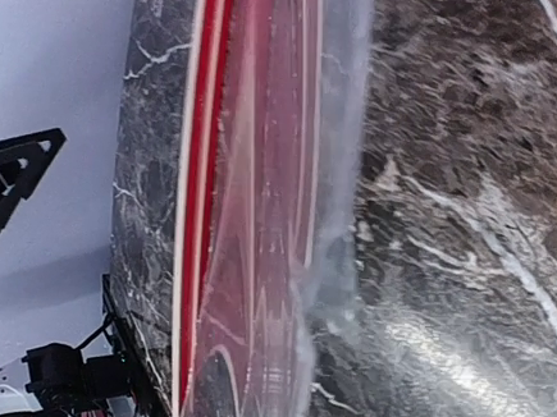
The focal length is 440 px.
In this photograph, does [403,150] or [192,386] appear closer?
[403,150]

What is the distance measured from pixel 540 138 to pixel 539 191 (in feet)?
0.06

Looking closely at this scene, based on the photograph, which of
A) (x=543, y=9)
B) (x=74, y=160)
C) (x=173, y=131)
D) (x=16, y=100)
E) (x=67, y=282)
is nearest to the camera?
(x=543, y=9)

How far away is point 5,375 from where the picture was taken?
0.47 metres

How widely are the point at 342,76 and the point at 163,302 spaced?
33.1 centimetres

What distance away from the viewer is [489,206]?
0.15 metres

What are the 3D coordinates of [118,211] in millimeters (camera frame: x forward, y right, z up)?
(615, -234, -3)

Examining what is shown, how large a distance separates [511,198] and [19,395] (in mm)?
572

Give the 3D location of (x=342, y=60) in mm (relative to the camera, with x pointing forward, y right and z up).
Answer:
(211, 32, 74)

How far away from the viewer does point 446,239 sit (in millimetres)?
164

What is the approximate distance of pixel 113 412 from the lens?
765 mm

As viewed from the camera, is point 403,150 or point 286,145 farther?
point 286,145

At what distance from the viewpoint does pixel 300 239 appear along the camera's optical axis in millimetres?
242

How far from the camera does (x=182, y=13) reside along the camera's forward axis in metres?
0.40

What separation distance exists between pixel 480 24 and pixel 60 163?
0.62 metres

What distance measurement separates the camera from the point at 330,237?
0.22m

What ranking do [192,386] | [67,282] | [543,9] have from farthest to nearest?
[67,282] > [192,386] > [543,9]

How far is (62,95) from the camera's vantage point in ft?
1.91

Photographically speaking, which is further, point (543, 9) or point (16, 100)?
point (16, 100)

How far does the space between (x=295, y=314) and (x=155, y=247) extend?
10.30 inches

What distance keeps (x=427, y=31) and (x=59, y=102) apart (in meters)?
0.57

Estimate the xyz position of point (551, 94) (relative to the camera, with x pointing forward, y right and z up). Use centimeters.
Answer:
(12.5, 9.1, 4.0)

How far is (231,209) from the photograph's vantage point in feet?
1.02
